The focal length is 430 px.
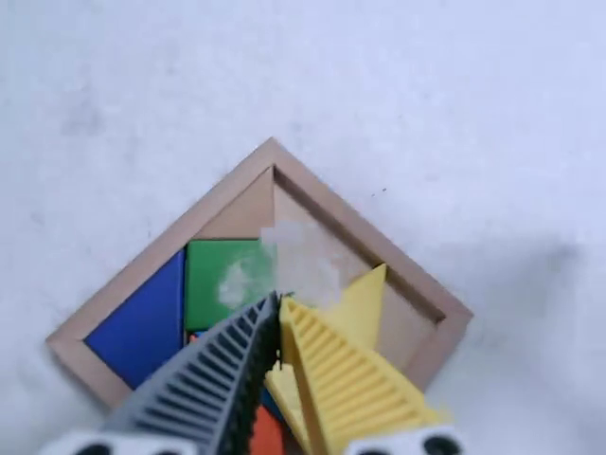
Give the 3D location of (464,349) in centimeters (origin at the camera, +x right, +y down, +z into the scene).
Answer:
(6.9, 5.1, 17.5)

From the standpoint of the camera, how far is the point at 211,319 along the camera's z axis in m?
0.160

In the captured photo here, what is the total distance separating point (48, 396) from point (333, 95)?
155 mm

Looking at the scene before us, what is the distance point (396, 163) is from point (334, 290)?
0.196 feet

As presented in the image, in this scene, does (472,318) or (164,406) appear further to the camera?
(472,318)

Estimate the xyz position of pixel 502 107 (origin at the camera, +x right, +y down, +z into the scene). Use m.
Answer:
(0.095, -0.052, 0.197)

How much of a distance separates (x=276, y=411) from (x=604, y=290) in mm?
152

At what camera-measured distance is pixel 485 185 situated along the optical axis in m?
0.189

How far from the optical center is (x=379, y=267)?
176mm

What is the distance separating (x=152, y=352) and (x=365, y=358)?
8.7 centimetres

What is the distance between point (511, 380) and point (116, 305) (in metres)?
0.156

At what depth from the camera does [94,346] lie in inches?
5.92

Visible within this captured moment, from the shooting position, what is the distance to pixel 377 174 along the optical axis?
0.181 meters

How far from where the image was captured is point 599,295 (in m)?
0.189

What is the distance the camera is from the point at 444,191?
185mm

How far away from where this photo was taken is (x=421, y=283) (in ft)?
0.580

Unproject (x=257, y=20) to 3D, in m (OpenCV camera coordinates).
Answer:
(-0.015, -0.086, 0.185)

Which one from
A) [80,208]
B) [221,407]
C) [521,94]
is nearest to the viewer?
[221,407]

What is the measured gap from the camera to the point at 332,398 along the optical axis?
0.296ft

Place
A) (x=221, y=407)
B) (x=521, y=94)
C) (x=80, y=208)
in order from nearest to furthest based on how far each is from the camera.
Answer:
1. (x=221, y=407)
2. (x=80, y=208)
3. (x=521, y=94)

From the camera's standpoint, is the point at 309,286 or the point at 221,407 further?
the point at 309,286

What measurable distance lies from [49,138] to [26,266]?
48 millimetres

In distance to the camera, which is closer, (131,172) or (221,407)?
(221,407)
